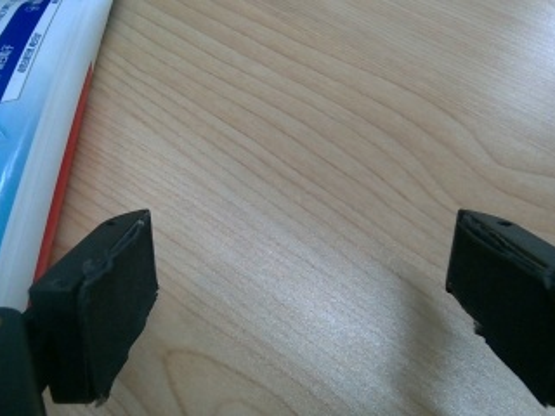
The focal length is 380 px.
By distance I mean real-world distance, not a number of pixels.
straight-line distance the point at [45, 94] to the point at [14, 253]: 5.6 centimetres
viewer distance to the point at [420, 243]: 12.2 centimetres
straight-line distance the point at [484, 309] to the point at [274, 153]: 8.5 centimetres
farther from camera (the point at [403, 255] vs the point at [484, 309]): The point at [403, 255]
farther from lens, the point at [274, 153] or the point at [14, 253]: The point at [274, 153]
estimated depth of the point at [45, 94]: 11.9 centimetres
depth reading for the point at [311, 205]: 12.9 centimetres
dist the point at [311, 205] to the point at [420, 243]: 3.7 centimetres
